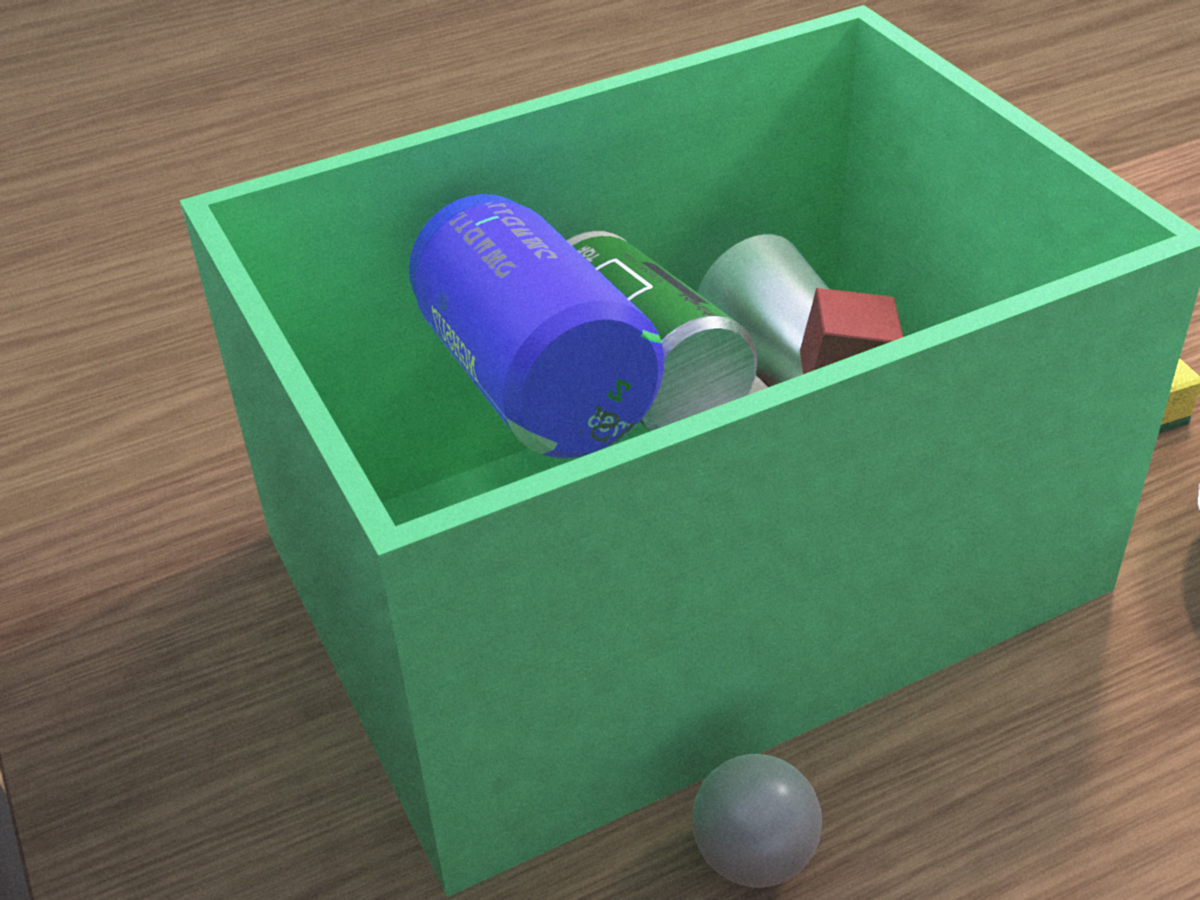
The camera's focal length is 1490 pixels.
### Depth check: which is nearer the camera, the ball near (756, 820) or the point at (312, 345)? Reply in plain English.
The ball near (756, 820) is closest.

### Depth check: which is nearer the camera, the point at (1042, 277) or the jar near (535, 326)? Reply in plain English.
The jar near (535, 326) is closest.

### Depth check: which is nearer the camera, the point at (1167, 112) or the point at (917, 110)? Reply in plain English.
The point at (917, 110) is closest.

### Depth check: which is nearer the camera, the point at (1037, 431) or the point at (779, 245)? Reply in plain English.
The point at (1037, 431) is closest.

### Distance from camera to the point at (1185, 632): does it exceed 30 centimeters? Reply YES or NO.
YES

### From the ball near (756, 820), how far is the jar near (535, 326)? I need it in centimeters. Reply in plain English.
Close to 22.7 centimeters.

